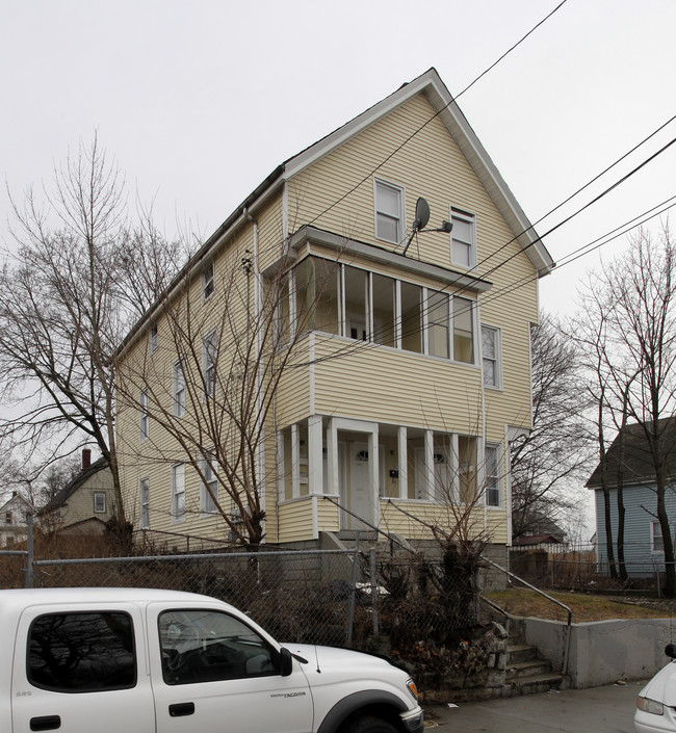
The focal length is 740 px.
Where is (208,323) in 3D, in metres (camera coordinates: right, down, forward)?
(-3.15, -1.04, 17.94)

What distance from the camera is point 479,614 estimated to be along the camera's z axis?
9.86 metres

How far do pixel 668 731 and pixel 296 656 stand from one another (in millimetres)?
3350

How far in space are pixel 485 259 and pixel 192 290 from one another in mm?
7650

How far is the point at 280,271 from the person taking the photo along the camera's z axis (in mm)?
12242

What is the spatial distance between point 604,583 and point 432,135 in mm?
14293

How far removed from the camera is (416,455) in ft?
59.3

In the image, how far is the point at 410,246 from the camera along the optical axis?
691 inches

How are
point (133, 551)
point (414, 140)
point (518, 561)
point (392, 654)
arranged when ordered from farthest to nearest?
point (518, 561) > point (414, 140) > point (133, 551) > point (392, 654)

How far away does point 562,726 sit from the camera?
27.2 feet

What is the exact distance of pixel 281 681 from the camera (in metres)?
5.12

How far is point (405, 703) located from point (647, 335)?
1722cm

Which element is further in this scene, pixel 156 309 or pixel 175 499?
pixel 175 499

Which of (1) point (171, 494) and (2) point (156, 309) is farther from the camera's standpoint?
(1) point (171, 494)

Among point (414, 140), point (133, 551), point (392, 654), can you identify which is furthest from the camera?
point (414, 140)

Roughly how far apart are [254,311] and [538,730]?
9.92 m

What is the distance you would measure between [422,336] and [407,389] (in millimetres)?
1510

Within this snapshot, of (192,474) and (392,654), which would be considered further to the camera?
(192,474)

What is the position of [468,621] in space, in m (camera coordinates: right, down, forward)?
(1.70, 3.32, 9.62)

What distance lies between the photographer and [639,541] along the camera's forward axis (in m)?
32.3

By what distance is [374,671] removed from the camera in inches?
220

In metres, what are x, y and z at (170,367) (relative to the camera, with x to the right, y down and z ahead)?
(-4.72, 0.03, 20.73)

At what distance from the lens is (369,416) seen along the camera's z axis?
15656 millimetres
